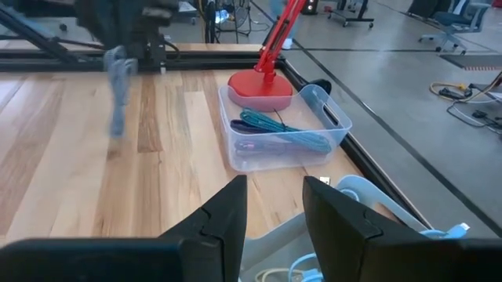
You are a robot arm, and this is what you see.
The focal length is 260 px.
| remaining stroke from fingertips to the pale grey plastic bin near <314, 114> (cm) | 37.3 |
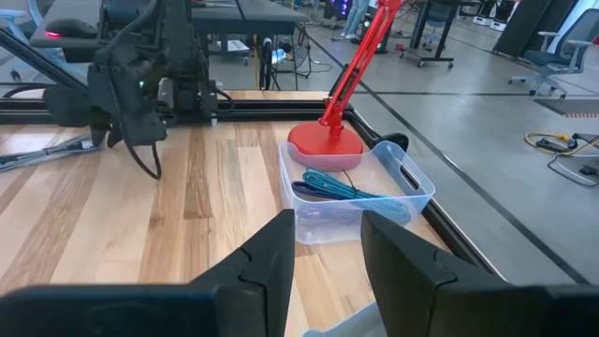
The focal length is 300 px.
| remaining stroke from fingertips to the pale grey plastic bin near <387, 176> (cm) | 36.6 |
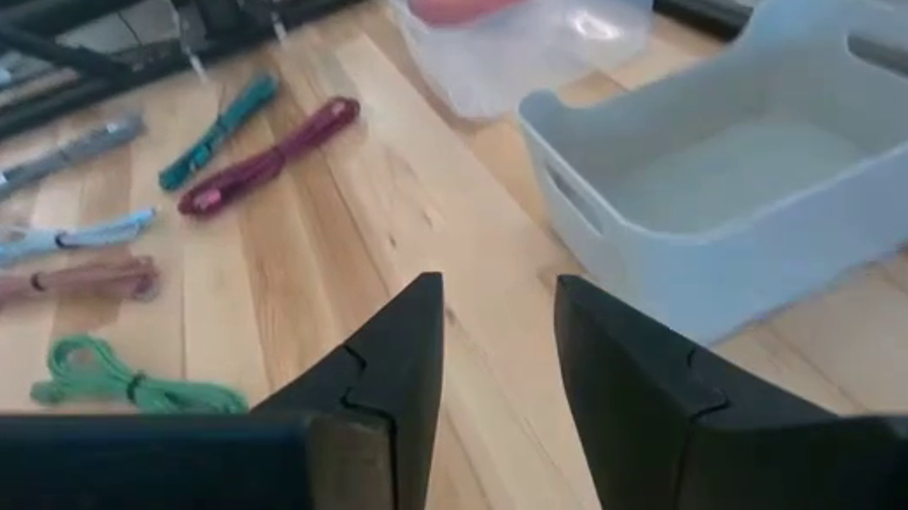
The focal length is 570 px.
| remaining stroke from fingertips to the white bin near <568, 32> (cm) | 35.9 |
